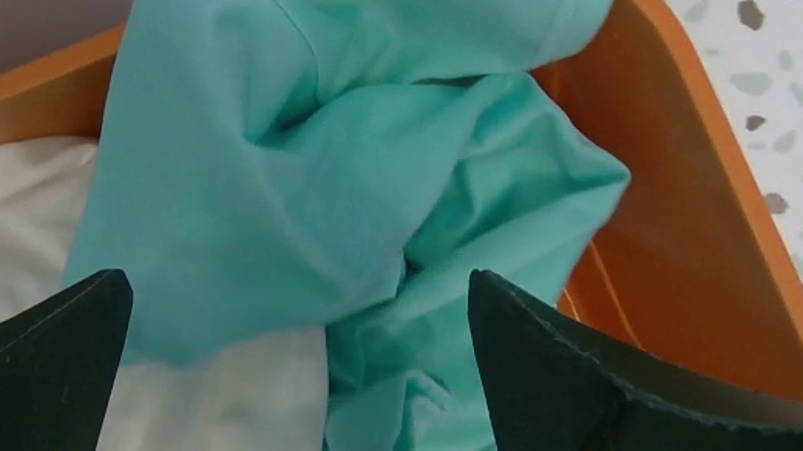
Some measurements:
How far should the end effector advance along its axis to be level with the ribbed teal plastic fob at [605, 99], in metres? Not in frame.
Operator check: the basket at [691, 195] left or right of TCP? Right.
